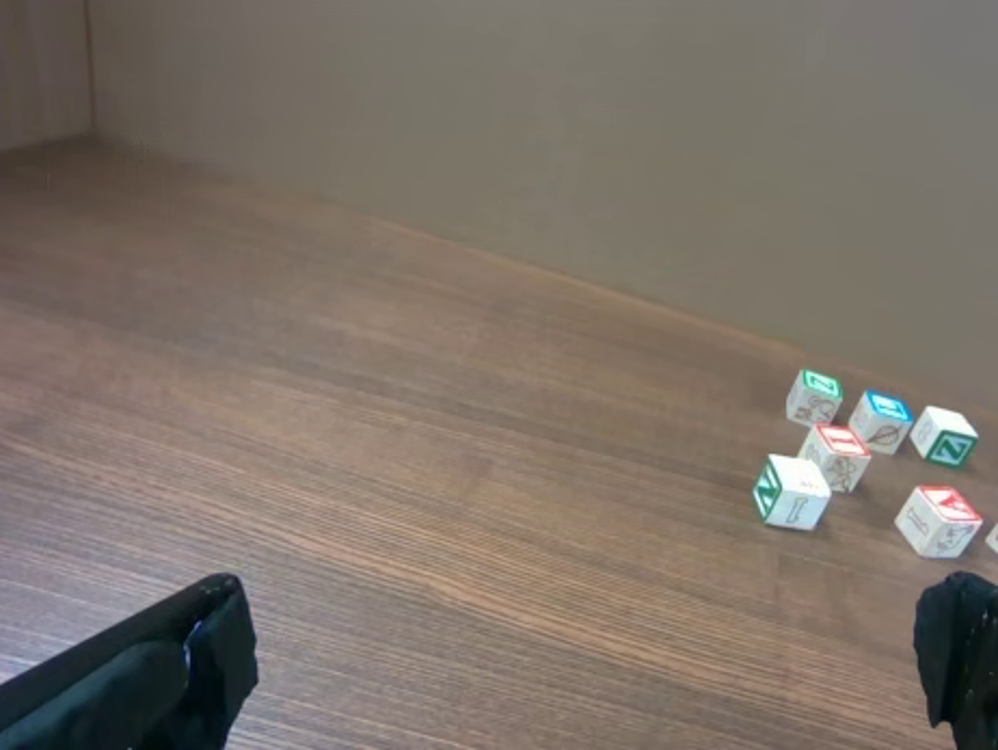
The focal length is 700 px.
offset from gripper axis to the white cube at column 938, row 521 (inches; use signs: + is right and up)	[7.8, -7.5]
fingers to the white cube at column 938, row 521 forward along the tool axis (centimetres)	25.4
